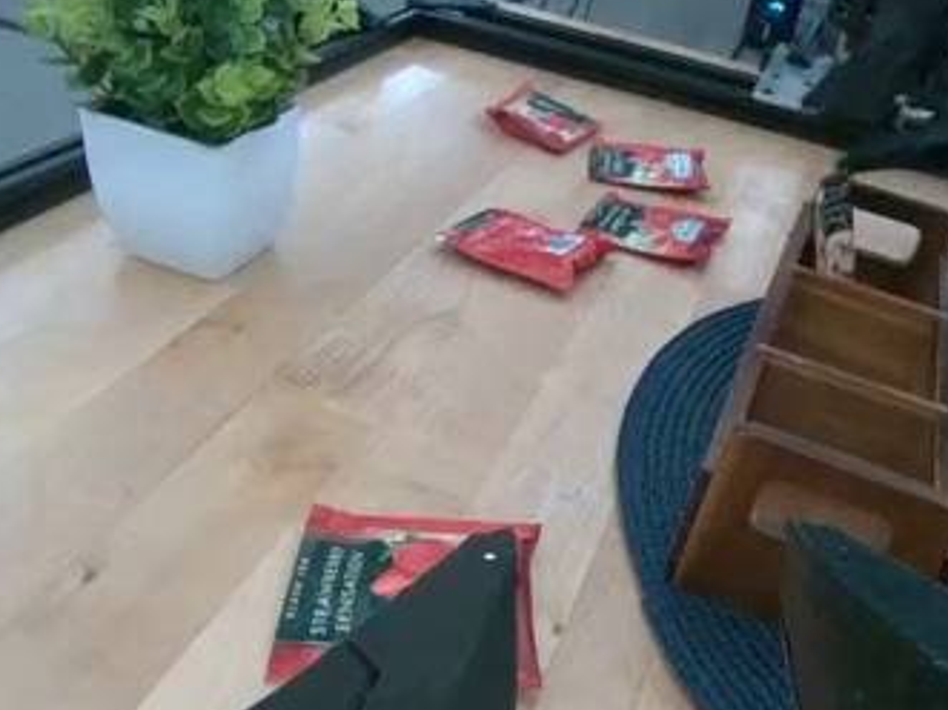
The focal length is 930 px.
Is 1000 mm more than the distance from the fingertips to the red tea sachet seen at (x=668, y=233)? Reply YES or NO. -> YES
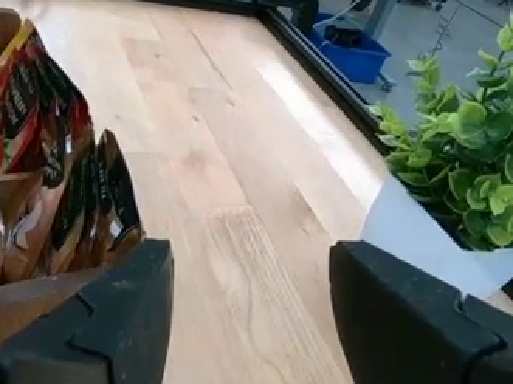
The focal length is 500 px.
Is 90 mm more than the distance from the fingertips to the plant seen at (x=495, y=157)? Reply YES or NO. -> NO
